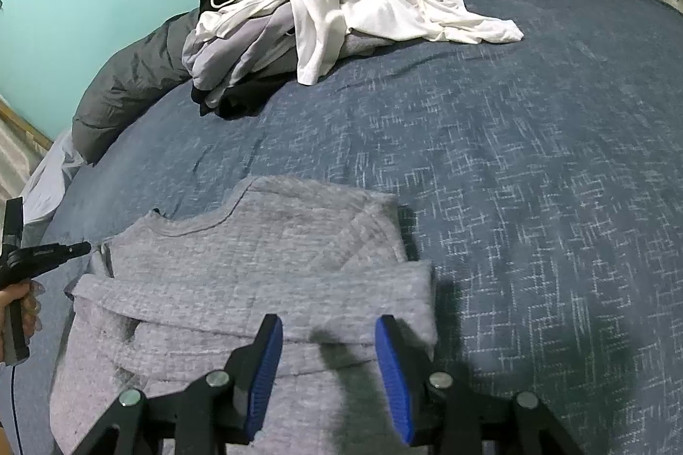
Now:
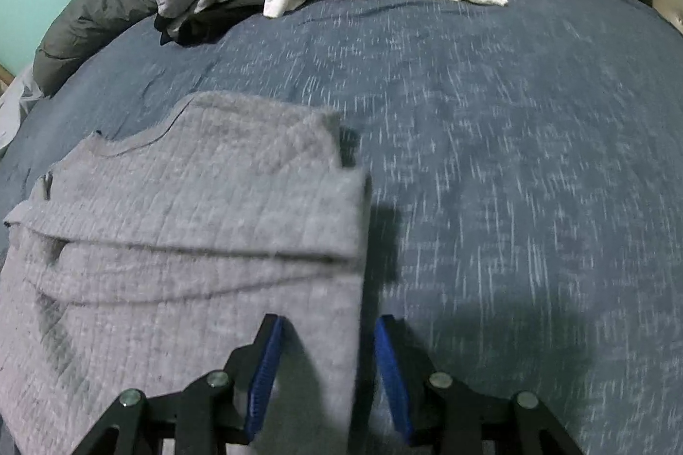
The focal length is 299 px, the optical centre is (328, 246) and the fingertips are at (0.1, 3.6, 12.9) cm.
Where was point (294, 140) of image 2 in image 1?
[360, 230]
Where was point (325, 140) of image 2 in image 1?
[388, 229]
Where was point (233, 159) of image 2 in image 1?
[301, 245]
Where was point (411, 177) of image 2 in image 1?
[466, 251]
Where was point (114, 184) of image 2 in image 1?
[182, 266]
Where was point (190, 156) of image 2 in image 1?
[257, 241]
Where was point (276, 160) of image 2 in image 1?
[346, 250]
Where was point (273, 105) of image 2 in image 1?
[331, 189]
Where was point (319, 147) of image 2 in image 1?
[383, 236]
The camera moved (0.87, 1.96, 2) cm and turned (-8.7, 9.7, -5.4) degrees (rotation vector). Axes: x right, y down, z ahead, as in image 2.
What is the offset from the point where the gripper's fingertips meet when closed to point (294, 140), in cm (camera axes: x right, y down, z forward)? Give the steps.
In image 1: (360, 230)
Lens distortion: too large to triangulate
Estimated depth ≈ 14.4 cm
Right of the camera ≈ -1.7 cm
Down from the camera ≈ -5.4 cm
From the fingertips = (right, down, depth) − fingertips = (-1.7, -5.4, 14.4) − (0.1, 3.6, 12.9) = (-1.8, -9.0, 1.5) cm
Between the fingers? no
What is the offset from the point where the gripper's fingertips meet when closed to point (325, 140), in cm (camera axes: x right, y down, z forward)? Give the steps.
In image 1: (388, 229)
Lens distortion: too large to triangulate
Estimated depth ≈ 13.9 cm
Right of the camera ≈ -0.1 cm
Down from the camera ≈ -5.1 cm
From the fingertips = (right, down, depth) − fingertips = (-0.1, -5.1, 13.9) − (0.1, 3.6, 12.9) = (-0.2, -8.7, 1.0) cm
Between the fingers? no
